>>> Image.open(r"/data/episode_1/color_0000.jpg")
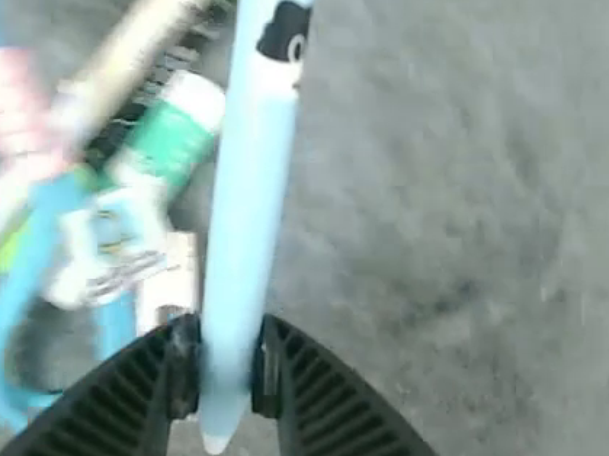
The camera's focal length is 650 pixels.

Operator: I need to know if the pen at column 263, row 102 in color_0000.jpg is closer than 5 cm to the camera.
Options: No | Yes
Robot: No
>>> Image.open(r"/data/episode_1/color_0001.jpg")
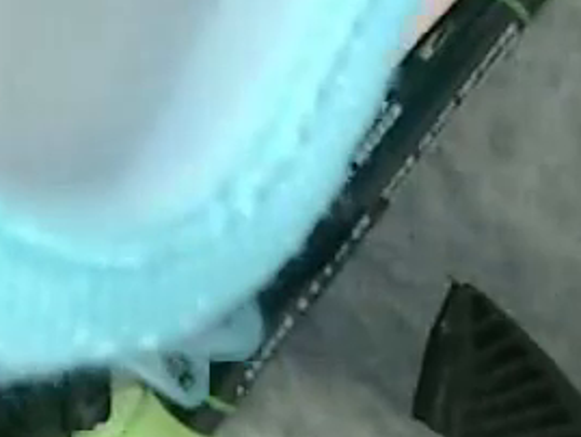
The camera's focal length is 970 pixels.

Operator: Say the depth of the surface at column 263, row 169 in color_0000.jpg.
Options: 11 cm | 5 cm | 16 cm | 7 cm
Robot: 11 cm
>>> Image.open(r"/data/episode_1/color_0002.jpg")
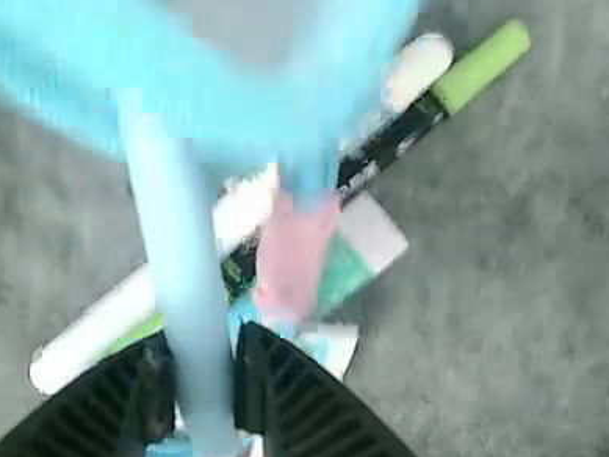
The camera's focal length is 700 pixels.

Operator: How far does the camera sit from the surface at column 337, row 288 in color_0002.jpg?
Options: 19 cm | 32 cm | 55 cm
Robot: 19 cm
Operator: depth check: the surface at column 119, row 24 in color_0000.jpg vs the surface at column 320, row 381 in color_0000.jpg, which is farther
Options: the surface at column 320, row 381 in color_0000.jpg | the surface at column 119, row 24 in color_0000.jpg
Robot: the surface at column 119, row 24 in color_0000.jpg
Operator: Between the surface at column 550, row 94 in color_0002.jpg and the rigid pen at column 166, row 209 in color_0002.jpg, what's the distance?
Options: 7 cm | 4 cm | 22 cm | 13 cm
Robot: 13 cm
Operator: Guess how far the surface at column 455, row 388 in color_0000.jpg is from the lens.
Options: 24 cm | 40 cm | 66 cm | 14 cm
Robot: 24 cm
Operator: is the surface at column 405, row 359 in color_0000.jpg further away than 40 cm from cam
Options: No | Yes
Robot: No
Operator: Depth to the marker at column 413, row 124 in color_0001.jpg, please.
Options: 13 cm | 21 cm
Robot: 13 cm
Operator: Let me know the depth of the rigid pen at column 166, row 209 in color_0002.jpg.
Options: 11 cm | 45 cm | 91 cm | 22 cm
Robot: 11 cm
